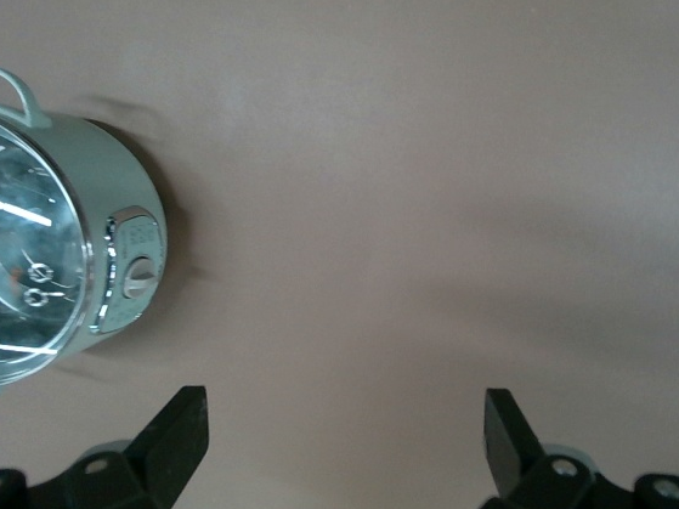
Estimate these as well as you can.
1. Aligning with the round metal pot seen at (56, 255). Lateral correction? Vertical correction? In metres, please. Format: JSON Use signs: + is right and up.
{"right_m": -0.310, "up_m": 0.016}
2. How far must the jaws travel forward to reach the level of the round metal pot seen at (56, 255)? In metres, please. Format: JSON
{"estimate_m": 0.305}
